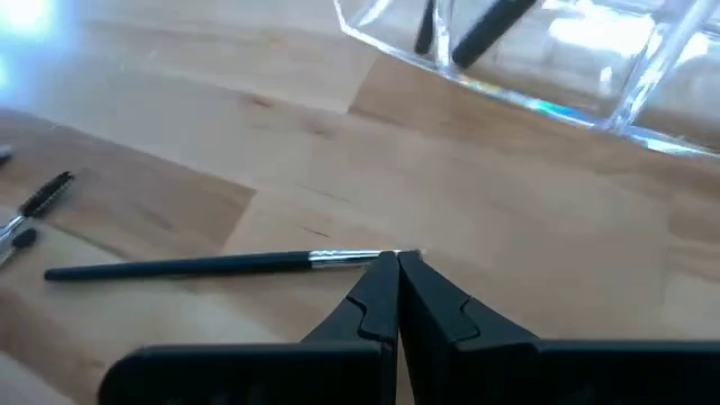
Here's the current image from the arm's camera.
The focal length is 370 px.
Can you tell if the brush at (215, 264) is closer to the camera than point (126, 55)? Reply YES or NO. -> YES
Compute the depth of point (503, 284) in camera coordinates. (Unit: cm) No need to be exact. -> Around 11 cm.
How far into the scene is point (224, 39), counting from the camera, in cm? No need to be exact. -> It's roughly 19 cm from the lens.
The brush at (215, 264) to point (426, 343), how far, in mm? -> Straight line: 86 mm.
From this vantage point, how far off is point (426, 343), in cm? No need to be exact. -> Roughly 7 cm.
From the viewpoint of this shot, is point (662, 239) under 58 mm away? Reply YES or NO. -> NO
